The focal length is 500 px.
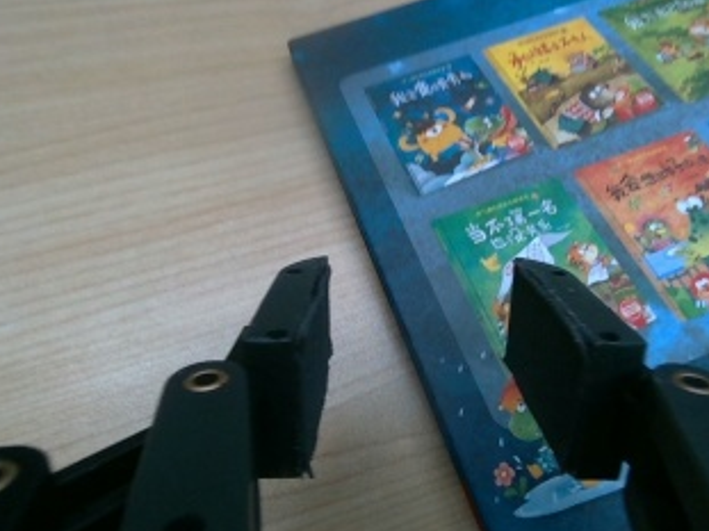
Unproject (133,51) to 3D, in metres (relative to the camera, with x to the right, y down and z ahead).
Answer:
(-0.089, -0.086, 0.202)

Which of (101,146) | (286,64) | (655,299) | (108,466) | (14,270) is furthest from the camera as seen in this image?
(286,64)

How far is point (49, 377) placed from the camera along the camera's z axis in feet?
0.418

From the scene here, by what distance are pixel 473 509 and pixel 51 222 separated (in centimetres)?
14.5

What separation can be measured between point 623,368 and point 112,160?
0.538ft

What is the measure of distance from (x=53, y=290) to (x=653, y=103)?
194 millimetres

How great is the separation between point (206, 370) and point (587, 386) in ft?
0.178

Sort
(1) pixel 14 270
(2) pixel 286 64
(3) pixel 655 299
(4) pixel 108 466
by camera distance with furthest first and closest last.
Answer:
(2) pixel 286 64 → (1) pixel 14 270 → (3) pixel 655 299 → (4) pixel 108 466

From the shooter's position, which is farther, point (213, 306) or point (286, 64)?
point (286, 64)

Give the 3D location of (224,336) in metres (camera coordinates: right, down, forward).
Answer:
(-0.035, 0.019, 0.134)

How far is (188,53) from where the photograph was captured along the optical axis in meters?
0.202

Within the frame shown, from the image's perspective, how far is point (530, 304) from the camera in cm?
8.7

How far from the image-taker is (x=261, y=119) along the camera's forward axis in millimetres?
181

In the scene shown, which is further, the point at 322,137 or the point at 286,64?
the point at 286,64

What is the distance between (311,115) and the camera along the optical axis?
0.603 feet

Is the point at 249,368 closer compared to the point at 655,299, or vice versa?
the point at 249,368

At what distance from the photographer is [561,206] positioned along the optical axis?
0.144 m

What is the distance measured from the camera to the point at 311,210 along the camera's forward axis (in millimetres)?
159

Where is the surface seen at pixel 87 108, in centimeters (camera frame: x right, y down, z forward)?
(-9.7, -5.7, 18.3)

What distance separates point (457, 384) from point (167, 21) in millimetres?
193

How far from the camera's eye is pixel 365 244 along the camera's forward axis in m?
0.152

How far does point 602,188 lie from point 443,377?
0.077 m

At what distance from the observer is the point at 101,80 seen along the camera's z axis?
0.191 m
